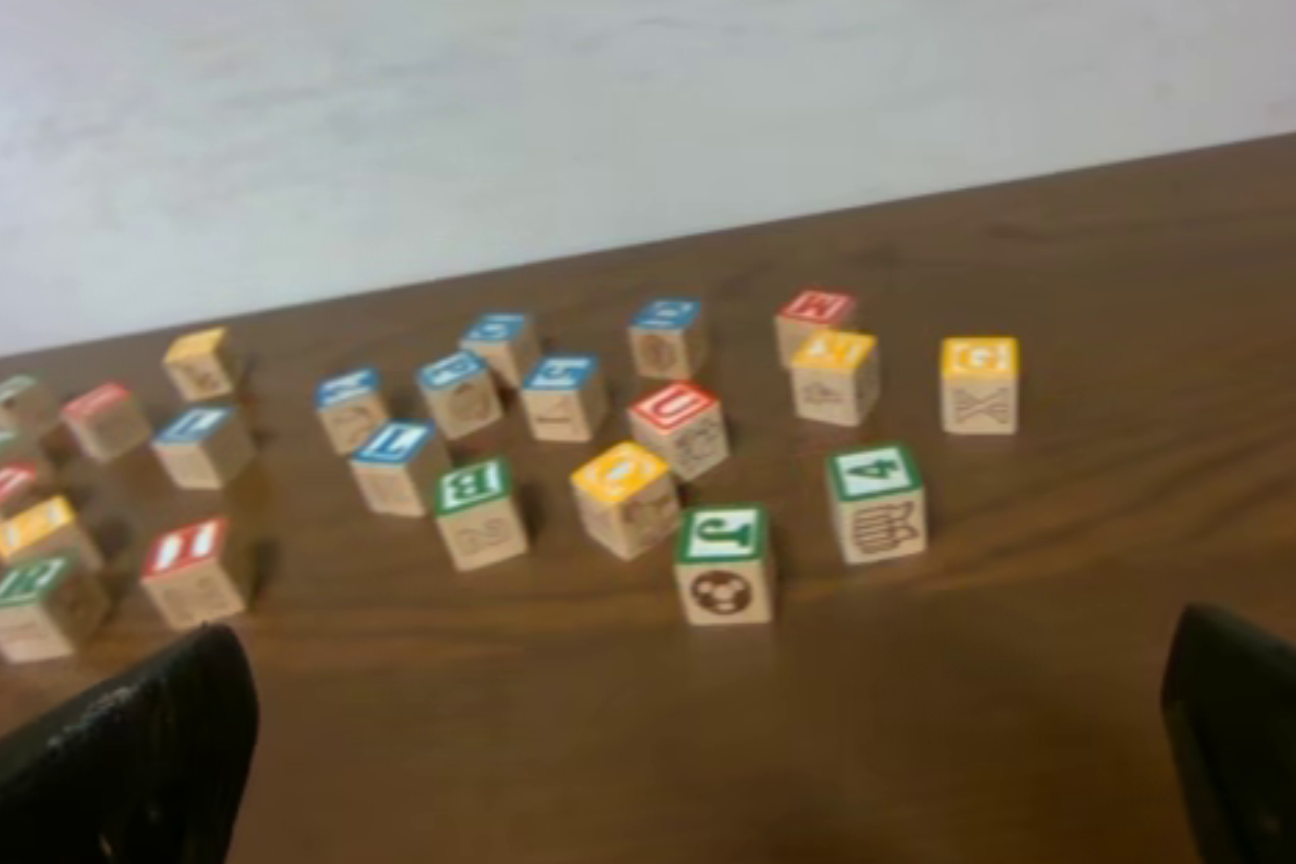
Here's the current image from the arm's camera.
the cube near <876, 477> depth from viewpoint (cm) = 32.8
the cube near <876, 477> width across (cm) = 3.2
